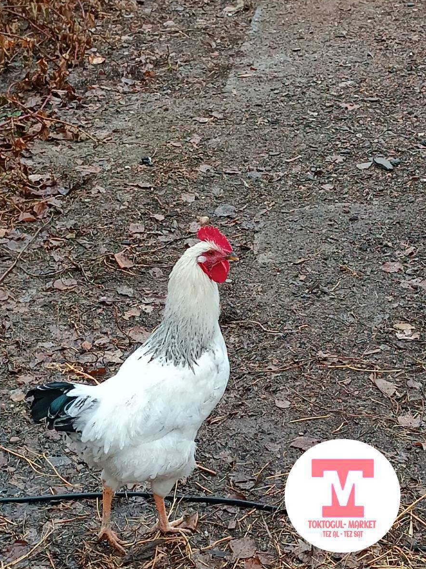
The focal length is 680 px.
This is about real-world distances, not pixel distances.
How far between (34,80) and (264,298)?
13.5 feet

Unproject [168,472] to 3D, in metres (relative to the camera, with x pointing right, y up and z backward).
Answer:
(-0.20, -0.85, -3.11)

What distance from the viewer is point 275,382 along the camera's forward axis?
14.1 ft

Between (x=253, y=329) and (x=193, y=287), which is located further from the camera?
(x=253, y=329)

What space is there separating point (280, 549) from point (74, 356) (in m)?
1.89

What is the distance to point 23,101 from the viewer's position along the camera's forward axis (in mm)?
7301

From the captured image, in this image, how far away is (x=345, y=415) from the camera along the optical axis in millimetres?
4041

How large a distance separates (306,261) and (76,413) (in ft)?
9.14

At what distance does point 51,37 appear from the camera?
327 inches

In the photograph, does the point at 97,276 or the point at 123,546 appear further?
the point at 97,276

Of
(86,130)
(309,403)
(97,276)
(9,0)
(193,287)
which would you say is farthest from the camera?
(9,0)

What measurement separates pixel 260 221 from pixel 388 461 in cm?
266

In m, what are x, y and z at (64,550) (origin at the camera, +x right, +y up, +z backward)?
(-0.73, -1.30, -3.35)

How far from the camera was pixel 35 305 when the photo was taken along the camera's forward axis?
16.2 feet

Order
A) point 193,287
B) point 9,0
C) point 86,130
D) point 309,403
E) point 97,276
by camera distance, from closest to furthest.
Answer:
point 193,287, point 309,403, point 97,276, point 86,130, point 9,0

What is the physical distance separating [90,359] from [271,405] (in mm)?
1233

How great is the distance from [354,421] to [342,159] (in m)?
3.18

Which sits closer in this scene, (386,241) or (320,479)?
(320,479)

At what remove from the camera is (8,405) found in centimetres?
415

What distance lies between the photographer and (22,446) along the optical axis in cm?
391

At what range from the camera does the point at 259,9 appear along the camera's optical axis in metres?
9.33

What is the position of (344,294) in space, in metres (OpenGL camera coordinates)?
(0.95, -0.07, -4.97)

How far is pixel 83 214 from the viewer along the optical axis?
19.1 ft
